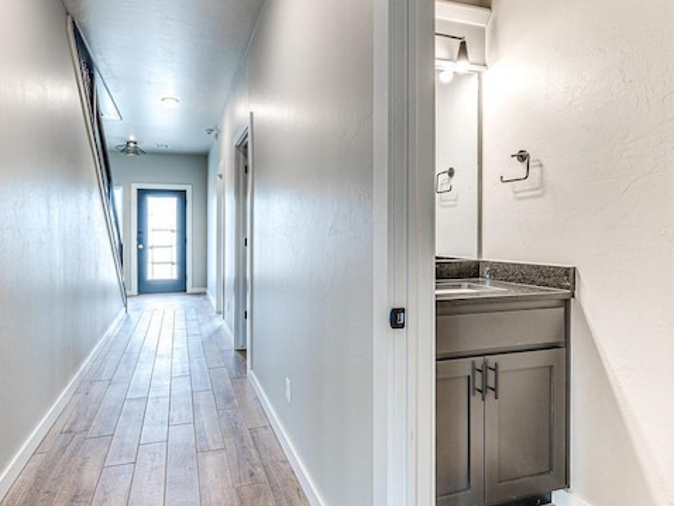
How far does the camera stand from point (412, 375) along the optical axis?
1251 mm

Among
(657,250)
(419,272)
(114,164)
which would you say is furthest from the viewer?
(114,164)

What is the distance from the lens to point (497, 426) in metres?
1.86

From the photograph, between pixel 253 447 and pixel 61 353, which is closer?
pixel 253 447

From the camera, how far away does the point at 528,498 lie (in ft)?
6.39

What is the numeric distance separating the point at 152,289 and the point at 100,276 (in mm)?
4630

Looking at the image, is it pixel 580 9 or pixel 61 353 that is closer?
pixel 580 9

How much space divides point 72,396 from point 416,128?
3075mm

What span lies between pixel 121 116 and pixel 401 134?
5.81 metres

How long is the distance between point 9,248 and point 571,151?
245 cm

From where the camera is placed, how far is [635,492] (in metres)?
1.68

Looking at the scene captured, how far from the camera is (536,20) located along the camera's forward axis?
2161 mm

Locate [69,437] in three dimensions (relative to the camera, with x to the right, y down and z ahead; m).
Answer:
(-1.46, 1.01, 2.61)

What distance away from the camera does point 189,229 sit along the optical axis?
8.98 metres

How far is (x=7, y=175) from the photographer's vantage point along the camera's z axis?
6.98ft

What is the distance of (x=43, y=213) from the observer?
2634 mm

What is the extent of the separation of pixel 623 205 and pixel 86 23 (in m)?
3.63

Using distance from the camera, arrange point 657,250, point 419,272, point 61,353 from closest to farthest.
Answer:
1. point 419,272
2. point 657,250
3. point 61,353

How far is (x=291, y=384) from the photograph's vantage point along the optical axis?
7.87ft

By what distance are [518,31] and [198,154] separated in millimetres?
7564

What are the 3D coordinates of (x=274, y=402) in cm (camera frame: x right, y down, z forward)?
(-37, 87, 279)

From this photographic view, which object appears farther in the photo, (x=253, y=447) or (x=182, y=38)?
(x=182, y=38)

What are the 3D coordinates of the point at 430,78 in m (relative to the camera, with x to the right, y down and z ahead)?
(0.24, -0.45, 1.25)
